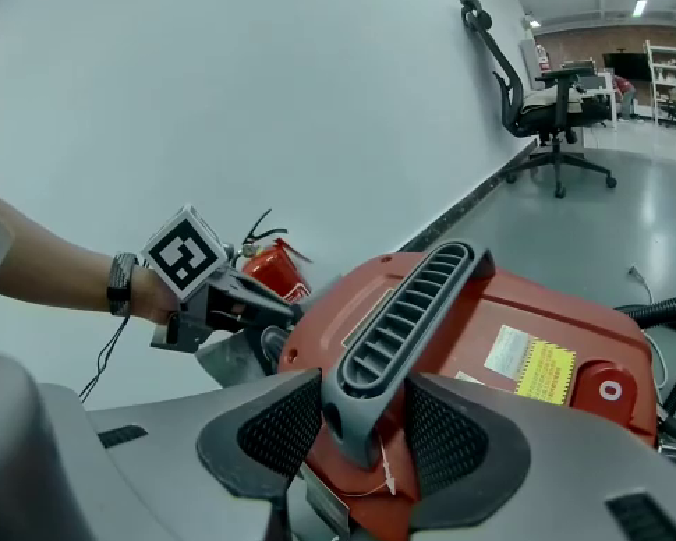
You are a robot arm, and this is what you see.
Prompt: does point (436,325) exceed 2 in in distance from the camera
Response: yep

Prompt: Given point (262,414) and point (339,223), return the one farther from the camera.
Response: point (339,223)

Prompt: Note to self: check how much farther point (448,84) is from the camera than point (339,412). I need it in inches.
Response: 25 in

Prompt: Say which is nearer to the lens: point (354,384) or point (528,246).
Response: point (354,384)

